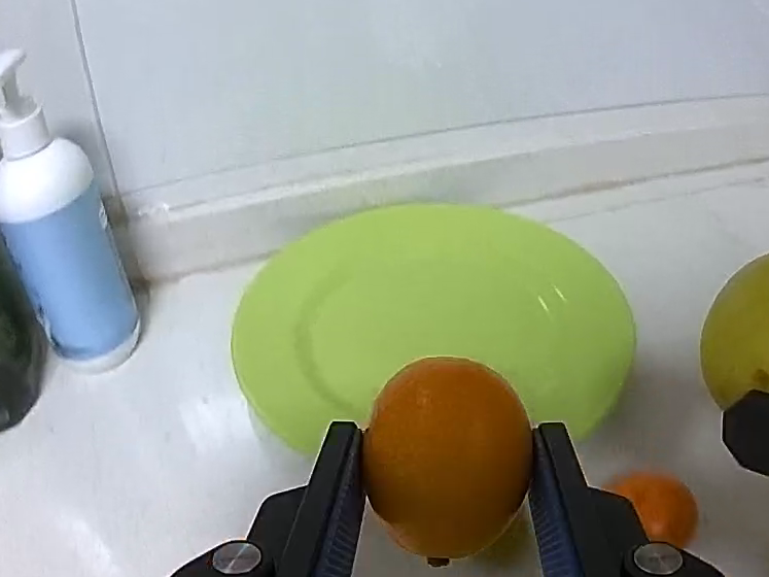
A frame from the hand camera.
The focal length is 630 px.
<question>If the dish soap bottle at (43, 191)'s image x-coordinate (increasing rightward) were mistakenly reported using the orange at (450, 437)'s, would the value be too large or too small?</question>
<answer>too large</answer>
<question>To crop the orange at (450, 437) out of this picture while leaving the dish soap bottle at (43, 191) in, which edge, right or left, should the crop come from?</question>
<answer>right</answer>
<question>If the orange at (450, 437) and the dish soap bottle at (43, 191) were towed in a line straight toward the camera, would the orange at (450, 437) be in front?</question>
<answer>yes</answer>
